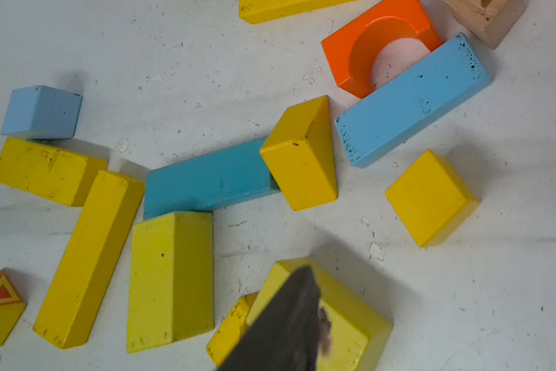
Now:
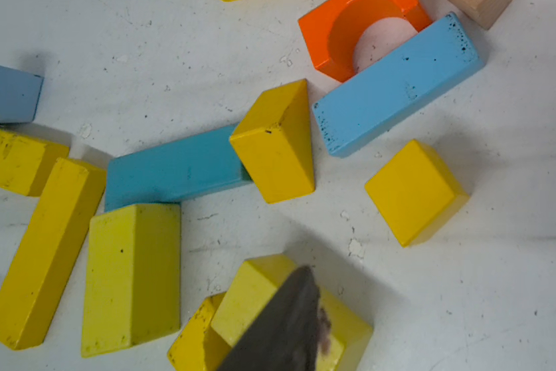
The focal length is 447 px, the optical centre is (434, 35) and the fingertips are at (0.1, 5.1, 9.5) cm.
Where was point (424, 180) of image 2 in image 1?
[439, 187]
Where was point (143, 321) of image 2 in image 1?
[182, 319]
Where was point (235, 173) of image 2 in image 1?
[264, 183]
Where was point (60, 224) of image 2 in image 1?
[102, 232]
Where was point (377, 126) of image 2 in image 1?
[394, 138]
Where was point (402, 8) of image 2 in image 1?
[416, 30]
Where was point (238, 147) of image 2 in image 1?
[267, 159]
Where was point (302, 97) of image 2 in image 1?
[325, 112]
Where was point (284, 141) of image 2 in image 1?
[310, 153]
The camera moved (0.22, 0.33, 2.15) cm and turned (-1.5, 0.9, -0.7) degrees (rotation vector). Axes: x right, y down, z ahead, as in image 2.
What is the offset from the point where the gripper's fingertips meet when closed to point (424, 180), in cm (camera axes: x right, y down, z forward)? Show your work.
Match in image 1: (439, 187)
Lens distortion: small
Corrected for the turn = (439, 187) rotated by (1.5, -0.9, 0.7) degrees = (430, 174)
Parallax in x = 430 - 424 = 6 px, too small to triangulate
Depth by eye ≈ 18.8 cm
Right of the camera ≈ -0.4 cm
Down from the camera ≈ 5.7 cm
Offset = (right, down, depth) - fingertips = (-0.4, 5.7, 18.8) - (0.1, 5.1, 9.5) = (-0.5, 0.6, 9.3) cm
Would the fingertips close on that exact spot? no
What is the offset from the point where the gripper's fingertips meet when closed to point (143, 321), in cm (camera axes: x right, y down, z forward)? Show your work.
Match in image 1: (182, 319)
Lens distortion: small
Corrected for the turn = (182, 319) rotated by (1.5, -0.9, 0.7) degrees = (173, 302)
Parallax in x = 173 - 143 = 30 px
Pixels from centre = 173 - 434 = -261 px
Depth = (focal length · move right - pixels from centre · move ahead) / parallax = (447 · 0.22 - (-261) · 2.15) / 30 = (98.34 - (-561.15)) / 30 = 659.49 / 30 = 22.0 cm
Right of the camera ≈ -14.3 cm
Down from the camera ≈ 13.2 cm
Offset = (right, down, depth) - fingertips = (-14.3, 13.2, 22.0) - (0.1, 5.1, 9.5) = (-14.4, 8.1, 12.5) cm
Would the fingertips close on that exact spot? no
